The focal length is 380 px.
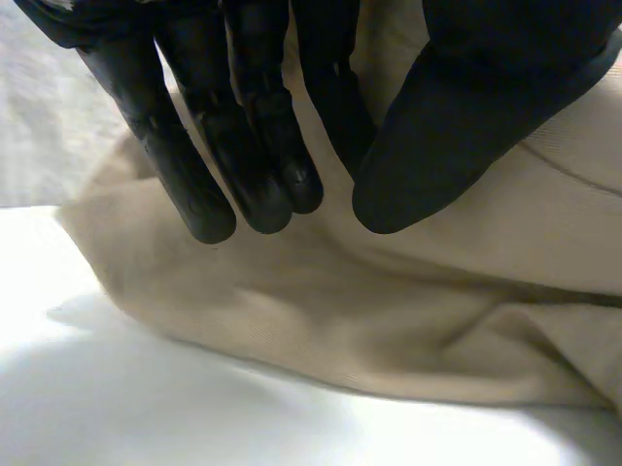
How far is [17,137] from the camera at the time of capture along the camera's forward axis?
42.0cm

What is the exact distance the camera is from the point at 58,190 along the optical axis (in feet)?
1.505

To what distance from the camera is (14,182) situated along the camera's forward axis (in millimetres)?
425

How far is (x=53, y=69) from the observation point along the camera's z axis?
434 millimetres

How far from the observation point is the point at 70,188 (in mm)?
468

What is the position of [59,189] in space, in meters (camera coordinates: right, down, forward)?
(-0.306, -0.056, 0.460)

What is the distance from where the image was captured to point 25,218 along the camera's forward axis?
391mm

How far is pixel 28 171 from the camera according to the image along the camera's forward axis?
0.433 meters

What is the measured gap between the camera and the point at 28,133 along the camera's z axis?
42.7 centimetres

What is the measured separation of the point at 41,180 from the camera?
17.46 inches

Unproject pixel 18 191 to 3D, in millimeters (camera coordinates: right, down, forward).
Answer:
(-333, -51, 429)
